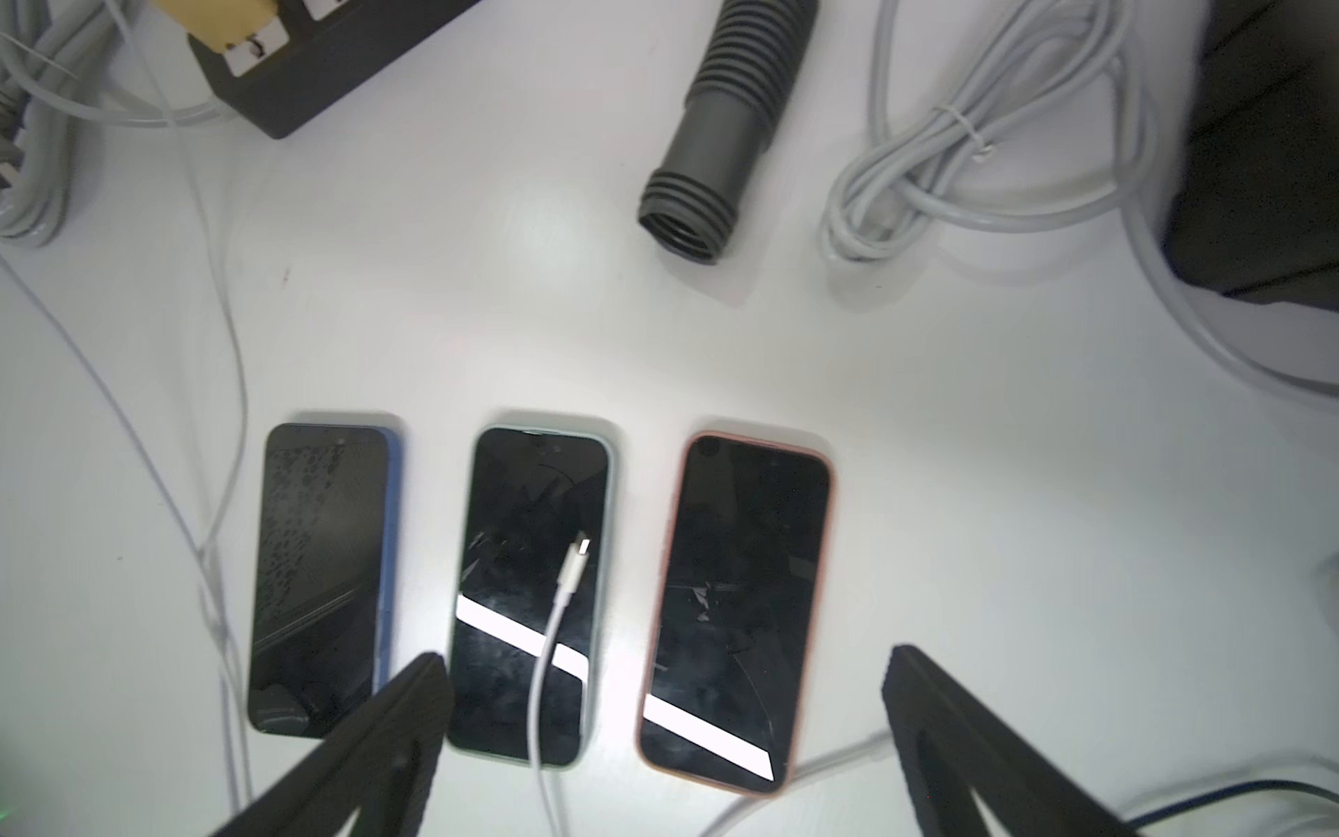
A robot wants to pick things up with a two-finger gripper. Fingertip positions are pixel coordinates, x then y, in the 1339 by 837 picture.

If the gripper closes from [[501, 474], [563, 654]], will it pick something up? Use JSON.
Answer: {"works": false, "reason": "slips"}

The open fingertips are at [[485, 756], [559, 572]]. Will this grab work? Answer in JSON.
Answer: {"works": false, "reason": "finger_hits_object"}

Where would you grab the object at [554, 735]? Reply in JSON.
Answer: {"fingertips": [[444, 568], [614, 612]]}

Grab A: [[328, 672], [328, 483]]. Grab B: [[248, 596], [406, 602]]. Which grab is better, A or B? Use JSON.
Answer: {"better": "B", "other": "too_narrow"}

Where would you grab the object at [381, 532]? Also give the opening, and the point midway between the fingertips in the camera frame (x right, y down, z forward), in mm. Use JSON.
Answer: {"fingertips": [[248, 571], [410, 580]], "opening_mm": 90, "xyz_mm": [-175, 81, 244]}

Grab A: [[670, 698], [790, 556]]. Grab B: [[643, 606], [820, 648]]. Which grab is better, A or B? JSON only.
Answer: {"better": "B", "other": "too_narrow"}

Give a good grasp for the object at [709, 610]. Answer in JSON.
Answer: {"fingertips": [[646, 585], [831, 624]]}

